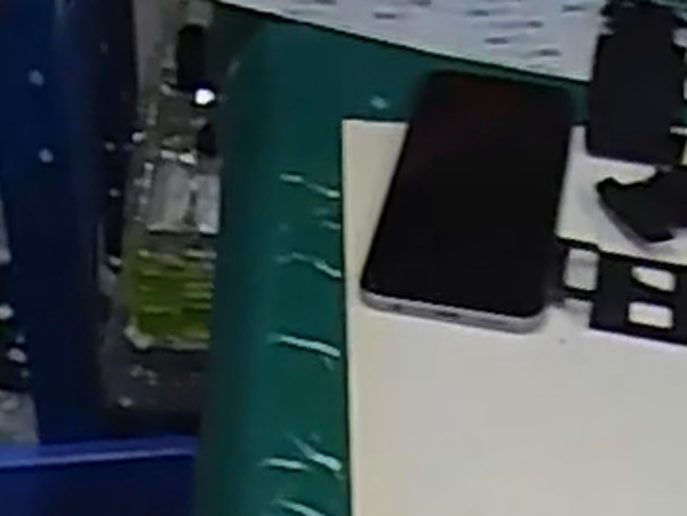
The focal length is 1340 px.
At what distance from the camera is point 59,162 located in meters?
0.879

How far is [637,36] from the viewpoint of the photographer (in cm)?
66.9

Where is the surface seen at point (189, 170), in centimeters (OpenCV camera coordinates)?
(-11.0, -6.3, 97.2)

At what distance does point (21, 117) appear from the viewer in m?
0.867

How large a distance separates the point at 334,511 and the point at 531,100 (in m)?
0.248

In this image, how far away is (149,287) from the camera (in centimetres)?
97.1

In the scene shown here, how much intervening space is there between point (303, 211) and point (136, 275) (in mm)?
418

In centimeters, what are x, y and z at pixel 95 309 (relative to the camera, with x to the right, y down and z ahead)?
(-23.7, 4.9, 132.0)

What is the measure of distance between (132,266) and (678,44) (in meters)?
0.460

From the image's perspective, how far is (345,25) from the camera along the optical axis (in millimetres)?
687

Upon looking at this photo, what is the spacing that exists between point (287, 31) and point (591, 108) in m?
0.172

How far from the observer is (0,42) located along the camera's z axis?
825mm

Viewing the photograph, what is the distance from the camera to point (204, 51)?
110.0 centimetres

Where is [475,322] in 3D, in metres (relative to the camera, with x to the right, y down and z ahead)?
(0.052, 0.025, 0.523)

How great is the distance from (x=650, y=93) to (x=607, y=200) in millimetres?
90

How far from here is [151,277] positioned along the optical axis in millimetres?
967

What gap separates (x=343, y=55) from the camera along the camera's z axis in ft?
2.280

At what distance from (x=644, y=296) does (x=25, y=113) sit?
1.544 feet
